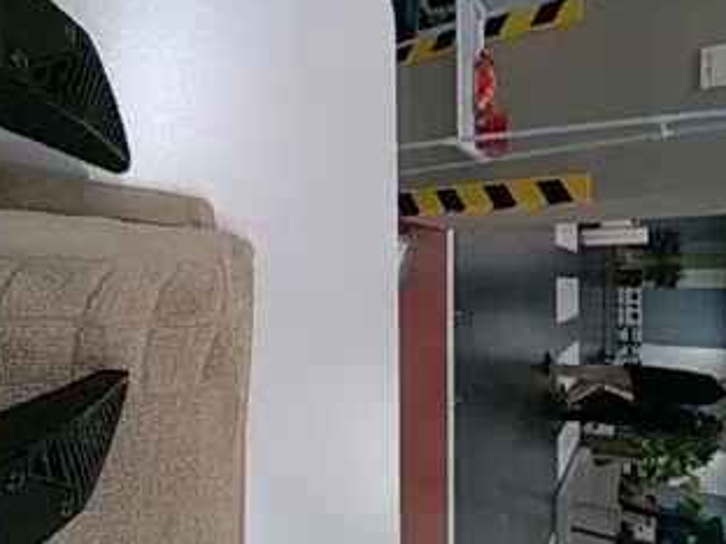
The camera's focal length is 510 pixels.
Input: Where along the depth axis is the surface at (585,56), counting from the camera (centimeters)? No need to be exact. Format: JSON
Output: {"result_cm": 178}
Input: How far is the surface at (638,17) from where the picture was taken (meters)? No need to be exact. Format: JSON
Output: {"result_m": 1.71}
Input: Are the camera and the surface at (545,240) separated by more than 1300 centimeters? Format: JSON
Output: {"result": false}
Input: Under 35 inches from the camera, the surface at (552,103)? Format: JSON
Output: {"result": false}
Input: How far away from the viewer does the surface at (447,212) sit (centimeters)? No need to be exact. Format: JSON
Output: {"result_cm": 205}
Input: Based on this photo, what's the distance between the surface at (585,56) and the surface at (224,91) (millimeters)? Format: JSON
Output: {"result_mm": 1857}
